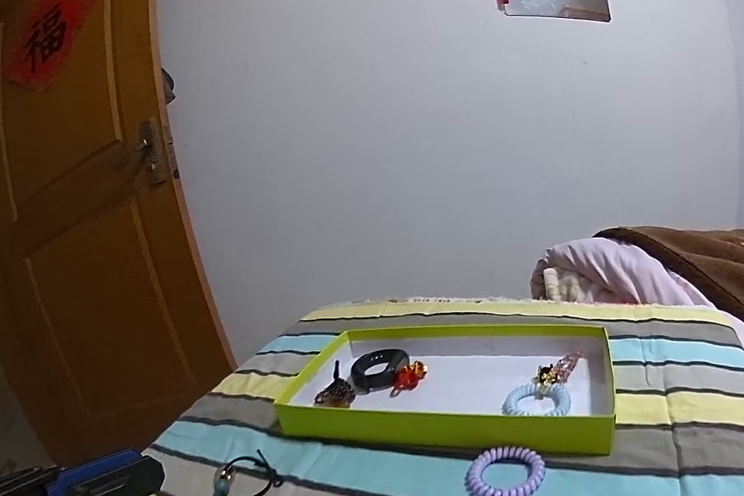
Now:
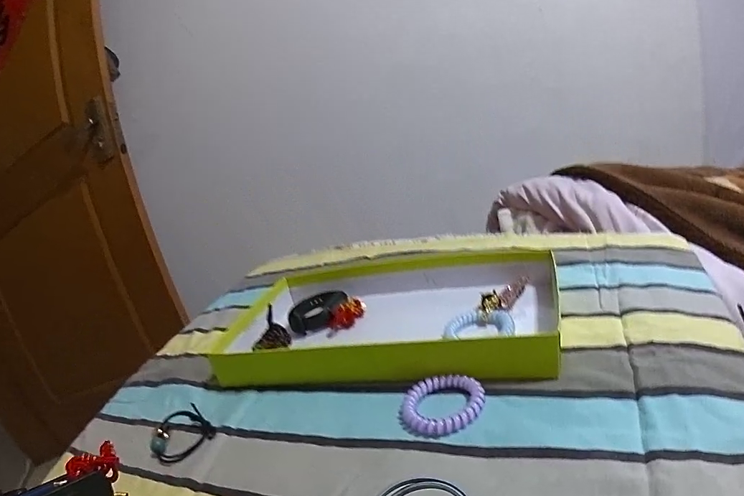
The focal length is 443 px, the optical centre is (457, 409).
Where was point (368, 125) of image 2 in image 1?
[416, 171]
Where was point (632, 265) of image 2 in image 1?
[676, 341]
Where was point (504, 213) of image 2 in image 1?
[550, 272]
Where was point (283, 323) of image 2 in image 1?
[347, 378]
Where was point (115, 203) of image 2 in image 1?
[165, 228]
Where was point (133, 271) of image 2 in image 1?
[178, 297]
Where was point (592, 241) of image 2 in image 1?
[638, 314]
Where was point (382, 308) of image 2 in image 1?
[442, 370]
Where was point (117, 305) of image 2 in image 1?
[160, 328]
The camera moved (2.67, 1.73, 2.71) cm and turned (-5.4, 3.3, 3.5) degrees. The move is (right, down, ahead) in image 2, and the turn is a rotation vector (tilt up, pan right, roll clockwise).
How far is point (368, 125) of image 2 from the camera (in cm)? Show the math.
In image 1: (416, 171)
Lens distortion: too large to triangulate
Estimated depth ≈ 111.7 cm
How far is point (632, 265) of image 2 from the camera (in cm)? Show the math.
In image 1: (676, 341)
Lens distortion: too large to triangulate
Estimated depth ≈ 39.5 cm
